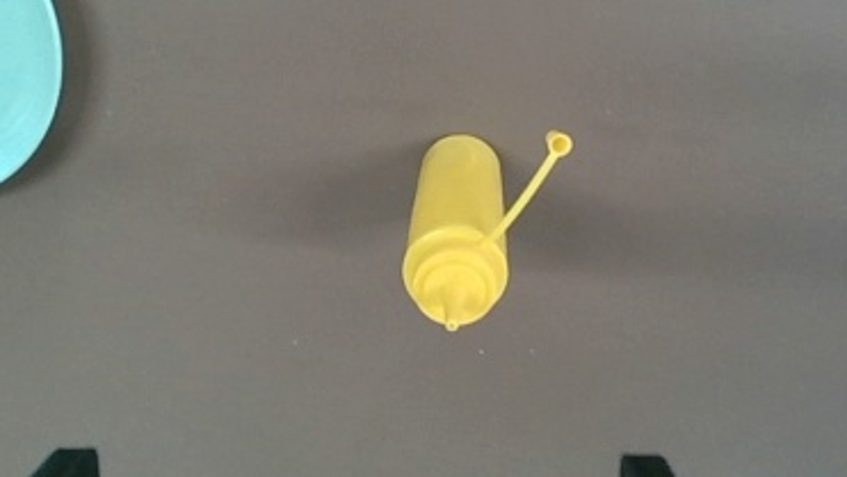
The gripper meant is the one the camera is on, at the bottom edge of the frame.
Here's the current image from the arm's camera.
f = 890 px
the yellow bottle distance from fingertips - 220 millimeters
